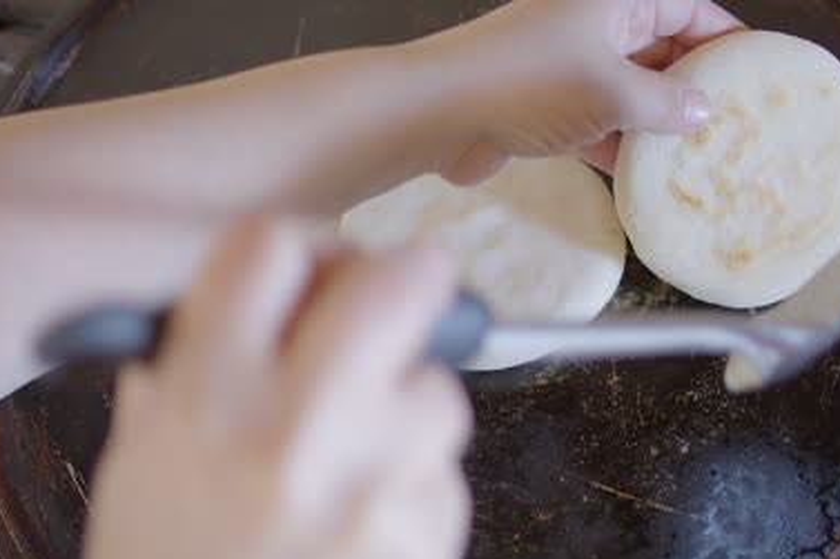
For the corn dough cake seen at [511, 241], the width is 4.3 inches.
